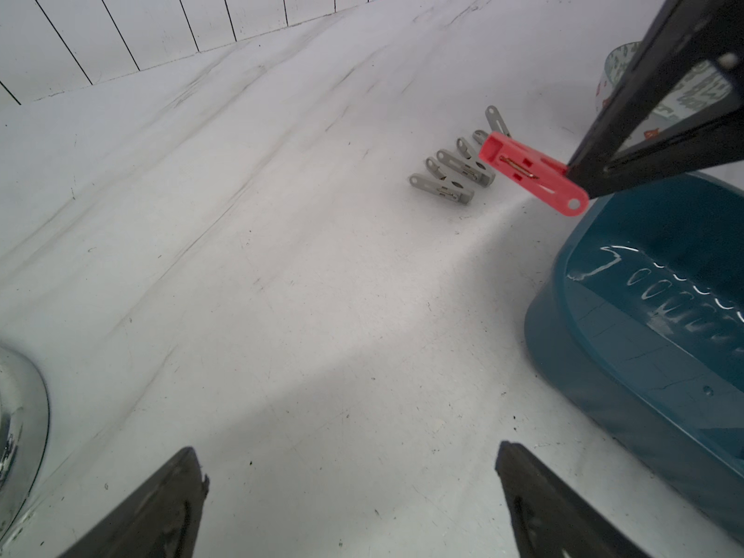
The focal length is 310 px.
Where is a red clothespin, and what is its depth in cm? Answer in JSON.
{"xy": [537, 171], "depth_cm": 11.7}
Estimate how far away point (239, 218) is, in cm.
26.4
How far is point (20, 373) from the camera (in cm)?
19.5
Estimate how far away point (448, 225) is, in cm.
26.0
